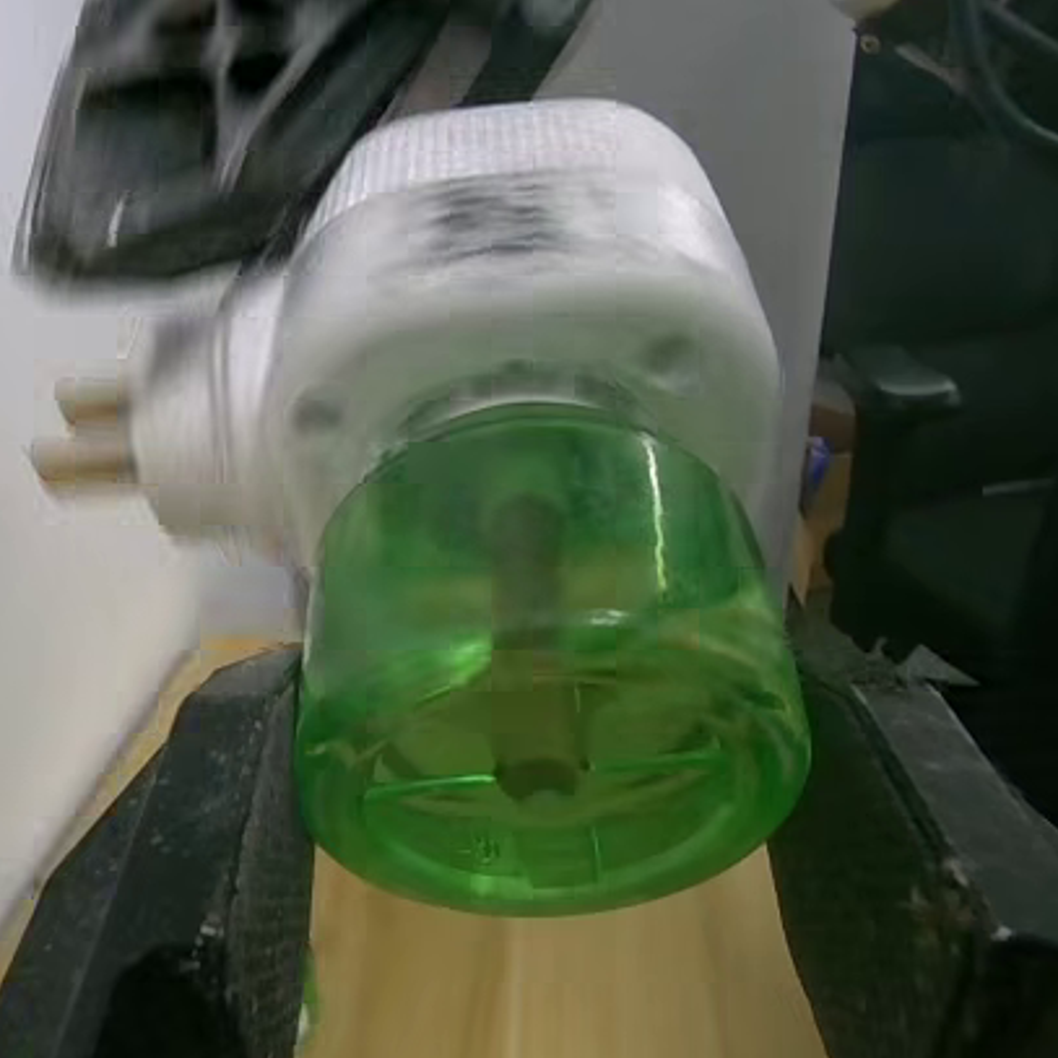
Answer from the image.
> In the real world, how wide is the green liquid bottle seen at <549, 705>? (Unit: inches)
1.4
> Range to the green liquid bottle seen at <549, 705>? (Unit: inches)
2.9
